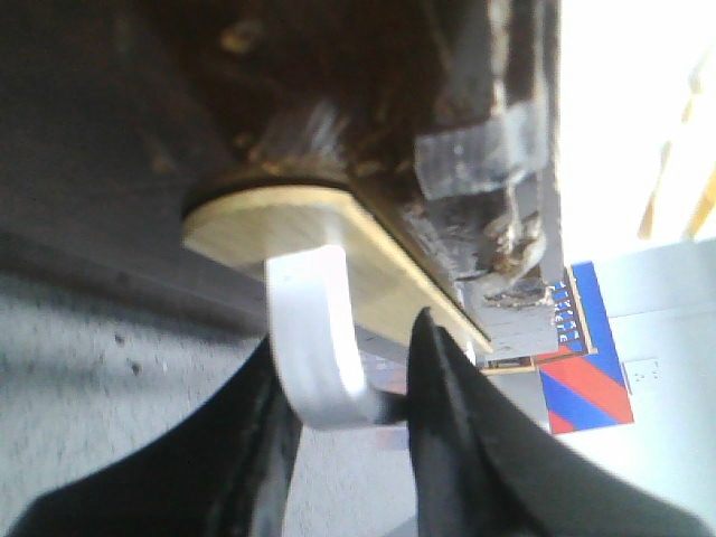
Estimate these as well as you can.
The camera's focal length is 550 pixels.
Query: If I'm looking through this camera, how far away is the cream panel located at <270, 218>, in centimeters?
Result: Close to 8.0 cm.
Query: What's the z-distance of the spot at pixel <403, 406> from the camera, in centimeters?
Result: Close to 11.8 cm.
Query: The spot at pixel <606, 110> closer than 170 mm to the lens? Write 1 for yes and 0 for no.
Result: 1
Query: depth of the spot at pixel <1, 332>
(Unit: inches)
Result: Roughly 8.5 in from the viewpoint.
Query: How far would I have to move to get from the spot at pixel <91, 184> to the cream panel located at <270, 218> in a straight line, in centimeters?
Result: It's about 2.4 cm.
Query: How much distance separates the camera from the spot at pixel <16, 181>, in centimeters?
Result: Estimated at 7.3 cm.
